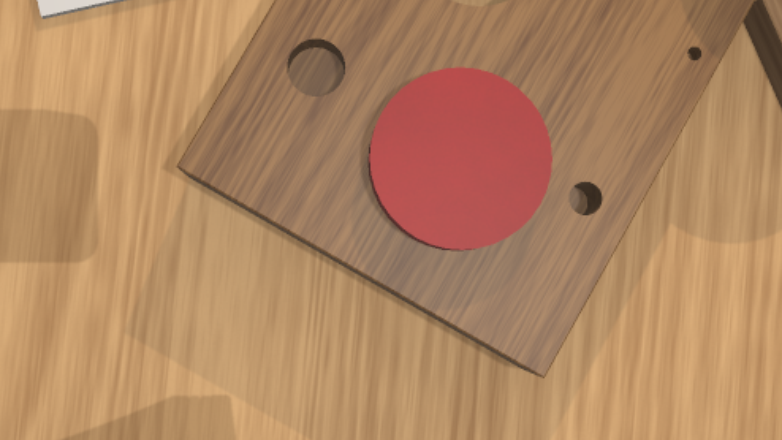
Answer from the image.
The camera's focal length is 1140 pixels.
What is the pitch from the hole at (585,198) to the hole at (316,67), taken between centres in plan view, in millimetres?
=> 88 millimeters
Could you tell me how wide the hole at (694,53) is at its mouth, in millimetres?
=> 4 millimeters
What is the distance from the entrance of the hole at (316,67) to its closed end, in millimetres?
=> 13 millimeters
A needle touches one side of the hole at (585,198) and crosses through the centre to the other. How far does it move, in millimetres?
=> 10 millimeters
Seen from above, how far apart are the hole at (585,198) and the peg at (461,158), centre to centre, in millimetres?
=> 40 millimeters
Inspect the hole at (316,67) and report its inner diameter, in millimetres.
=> 17 millimeters
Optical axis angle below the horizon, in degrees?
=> 85°
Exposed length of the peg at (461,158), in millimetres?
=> 12 millimeters
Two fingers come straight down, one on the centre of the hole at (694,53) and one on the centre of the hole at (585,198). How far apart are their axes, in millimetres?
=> 55 millimeters
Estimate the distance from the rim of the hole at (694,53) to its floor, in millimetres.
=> 8 millimeters
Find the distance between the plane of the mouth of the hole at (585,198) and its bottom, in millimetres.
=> 19 millimeters
